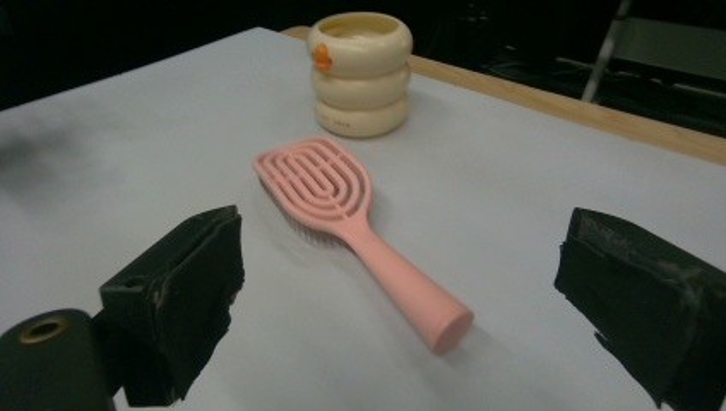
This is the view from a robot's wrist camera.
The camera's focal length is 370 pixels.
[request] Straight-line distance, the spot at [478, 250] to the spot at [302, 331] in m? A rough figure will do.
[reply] Approximately 0.14 m.
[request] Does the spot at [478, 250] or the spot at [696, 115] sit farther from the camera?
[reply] Probably the spot at [696, 115].
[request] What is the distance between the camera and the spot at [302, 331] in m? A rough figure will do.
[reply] Around 0.23 m.
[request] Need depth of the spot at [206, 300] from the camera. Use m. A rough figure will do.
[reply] Estimated at 0.07 m.
